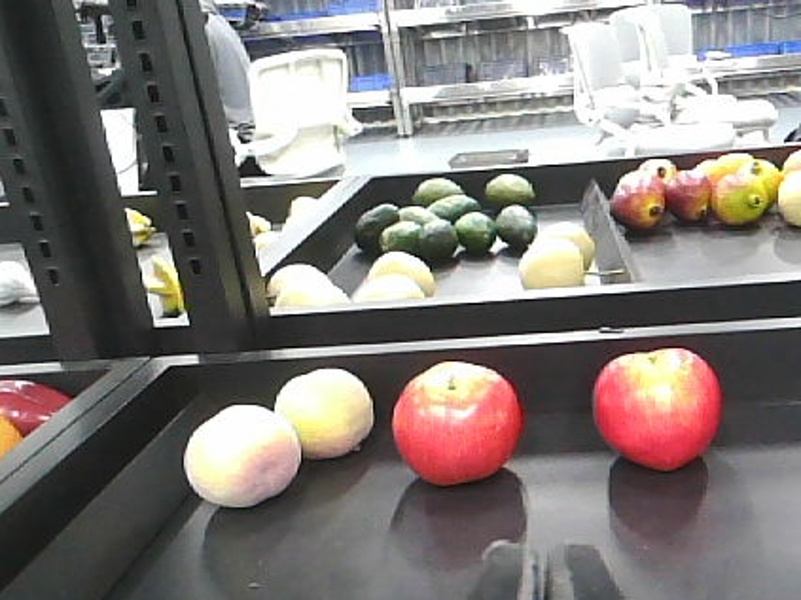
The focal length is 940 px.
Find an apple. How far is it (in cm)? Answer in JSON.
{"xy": [654, 398], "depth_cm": 69.3}
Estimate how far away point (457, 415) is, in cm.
69.5
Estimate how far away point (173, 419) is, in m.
0.821
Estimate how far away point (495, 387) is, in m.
0.719
